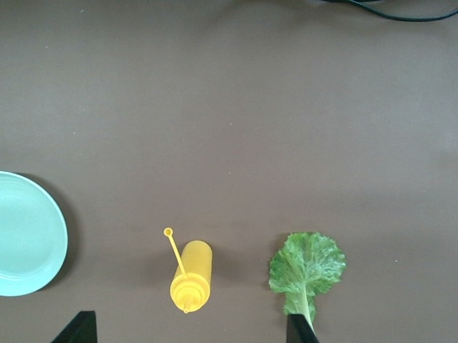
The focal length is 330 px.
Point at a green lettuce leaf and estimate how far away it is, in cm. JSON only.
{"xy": [309, 263], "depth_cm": 50.4}
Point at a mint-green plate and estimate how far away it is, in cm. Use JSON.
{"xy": [6, 226], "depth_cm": 51.5}
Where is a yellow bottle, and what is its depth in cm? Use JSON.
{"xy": [190, 285], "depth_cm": 37.4}
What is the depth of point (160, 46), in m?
0.470
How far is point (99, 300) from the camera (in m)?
0.538
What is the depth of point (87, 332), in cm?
14.0
